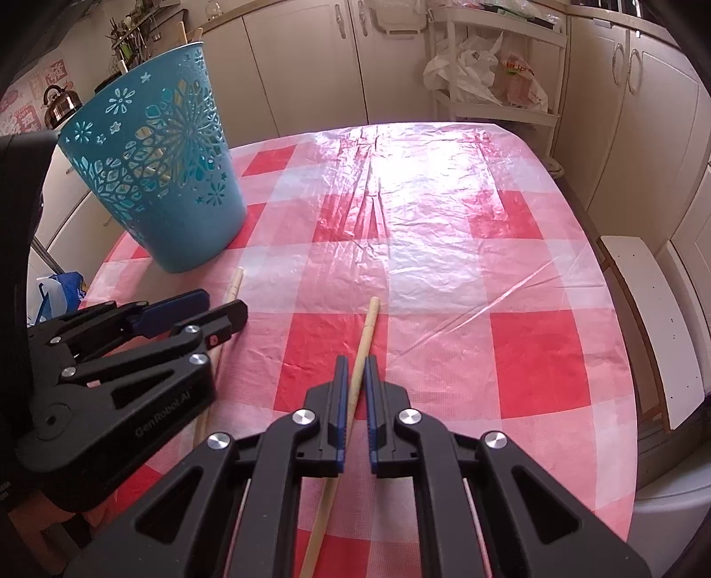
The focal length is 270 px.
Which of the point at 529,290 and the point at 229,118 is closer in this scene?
the point at 529,290

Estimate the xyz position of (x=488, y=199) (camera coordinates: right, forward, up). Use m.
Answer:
(0.101, 0.185, 0.076)

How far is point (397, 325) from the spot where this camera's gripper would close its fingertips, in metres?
0.032

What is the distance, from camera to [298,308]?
15.7 centimetres

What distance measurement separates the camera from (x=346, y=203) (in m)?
0.205

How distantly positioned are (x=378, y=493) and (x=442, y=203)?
18.9 centimetres

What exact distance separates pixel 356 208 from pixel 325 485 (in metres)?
0.181

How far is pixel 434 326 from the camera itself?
0.137 metres

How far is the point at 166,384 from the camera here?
0.064 m

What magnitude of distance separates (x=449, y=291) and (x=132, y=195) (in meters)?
0.206

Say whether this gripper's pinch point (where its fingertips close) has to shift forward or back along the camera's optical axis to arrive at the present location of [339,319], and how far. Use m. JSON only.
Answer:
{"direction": "forward", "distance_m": 0.019}

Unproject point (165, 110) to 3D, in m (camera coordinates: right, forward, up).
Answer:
(-0.110, 0.099, 0.108)

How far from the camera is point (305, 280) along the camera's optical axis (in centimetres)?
16.7

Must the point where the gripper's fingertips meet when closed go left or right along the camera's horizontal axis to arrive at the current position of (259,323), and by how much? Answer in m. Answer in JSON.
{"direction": "left", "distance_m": 0.060}

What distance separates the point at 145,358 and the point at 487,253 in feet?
0.609

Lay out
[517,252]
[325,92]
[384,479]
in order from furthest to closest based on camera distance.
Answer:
[325,92]
[517,252]
[384,479]

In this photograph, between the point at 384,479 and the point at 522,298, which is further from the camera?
the point at 522,298

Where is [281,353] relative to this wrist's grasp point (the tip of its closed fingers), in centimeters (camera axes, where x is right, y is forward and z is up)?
(-4.2, 1.3, 0.6)

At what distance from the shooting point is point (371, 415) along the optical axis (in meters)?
0.080

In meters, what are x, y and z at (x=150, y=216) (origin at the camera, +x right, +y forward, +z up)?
(-0.140, 0.140, 0.055)

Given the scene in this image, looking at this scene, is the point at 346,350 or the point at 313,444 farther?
the point at 346,350

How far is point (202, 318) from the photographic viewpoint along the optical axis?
120 mm

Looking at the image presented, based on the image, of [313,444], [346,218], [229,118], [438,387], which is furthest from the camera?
[229,118]

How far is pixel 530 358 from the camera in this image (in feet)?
0.384

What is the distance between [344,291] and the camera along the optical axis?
158 millimetres

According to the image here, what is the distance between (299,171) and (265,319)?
0.167m

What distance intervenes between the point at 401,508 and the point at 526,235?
179 mm
